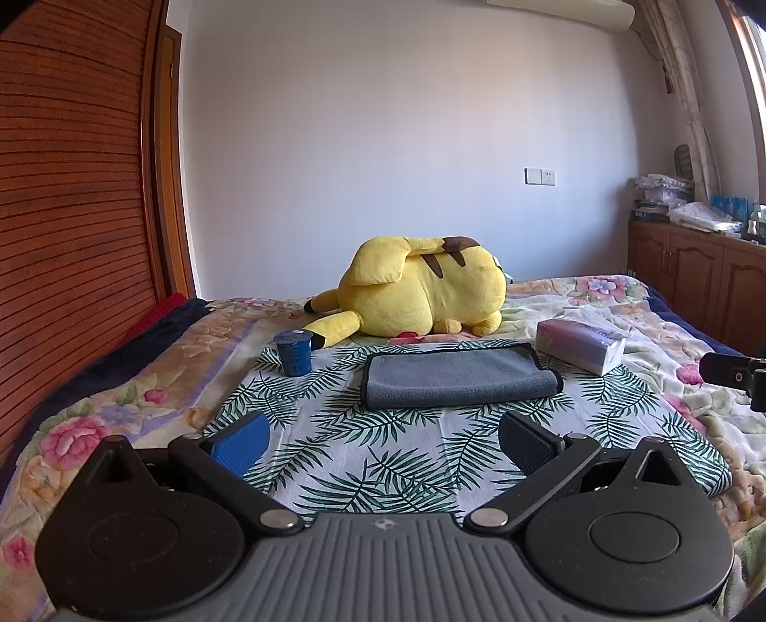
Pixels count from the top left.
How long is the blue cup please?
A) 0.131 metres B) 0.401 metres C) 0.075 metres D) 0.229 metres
C) 0.075 metres
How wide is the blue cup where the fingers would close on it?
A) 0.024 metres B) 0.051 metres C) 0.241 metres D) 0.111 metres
B) 0.051 metres
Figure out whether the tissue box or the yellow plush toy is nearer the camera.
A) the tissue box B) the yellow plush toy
A) the tissue box
